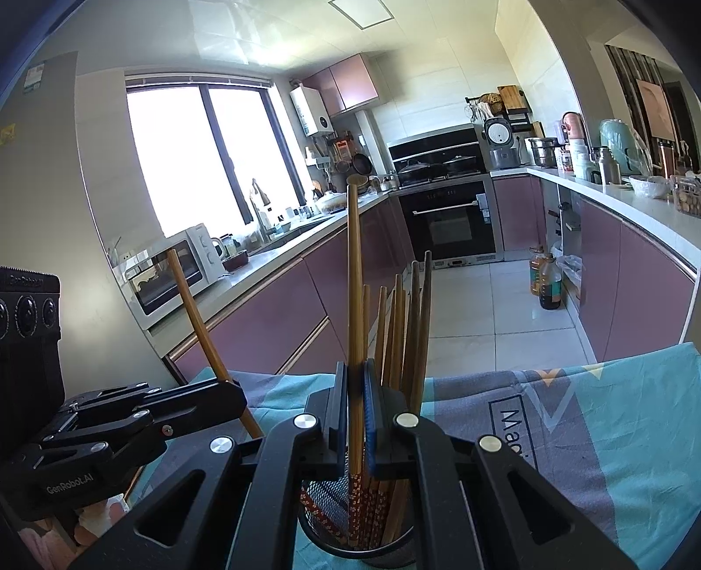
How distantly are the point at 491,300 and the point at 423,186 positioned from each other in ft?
3.447

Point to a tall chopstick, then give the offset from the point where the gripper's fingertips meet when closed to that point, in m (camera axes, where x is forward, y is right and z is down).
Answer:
[354, 285], offset (0.006, 0.000, -0.045)

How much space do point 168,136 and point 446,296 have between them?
2.135m

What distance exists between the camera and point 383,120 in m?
2.201

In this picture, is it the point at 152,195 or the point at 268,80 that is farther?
the point at 268,80

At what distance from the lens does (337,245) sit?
1.378 m

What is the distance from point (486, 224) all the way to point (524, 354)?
1224 millimetres

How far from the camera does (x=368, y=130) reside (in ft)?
7.371

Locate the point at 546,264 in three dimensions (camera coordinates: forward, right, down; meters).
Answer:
(1.265, 1.141, -0.225)

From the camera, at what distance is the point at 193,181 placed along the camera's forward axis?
1.268 m

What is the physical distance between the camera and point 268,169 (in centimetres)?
186.3

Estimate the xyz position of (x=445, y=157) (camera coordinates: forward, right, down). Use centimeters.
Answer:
(199.6, 81.3, -127.1)

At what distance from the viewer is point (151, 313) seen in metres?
0.678

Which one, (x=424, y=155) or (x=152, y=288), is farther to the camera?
(x=424, y=155)

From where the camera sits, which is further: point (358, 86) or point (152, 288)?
point (358, 86)

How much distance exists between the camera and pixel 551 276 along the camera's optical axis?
1.252 meters

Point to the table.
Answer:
(614, 439)

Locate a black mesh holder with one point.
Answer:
[330,496]

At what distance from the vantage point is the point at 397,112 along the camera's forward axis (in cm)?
210.6

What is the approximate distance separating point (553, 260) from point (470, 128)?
1459 mm
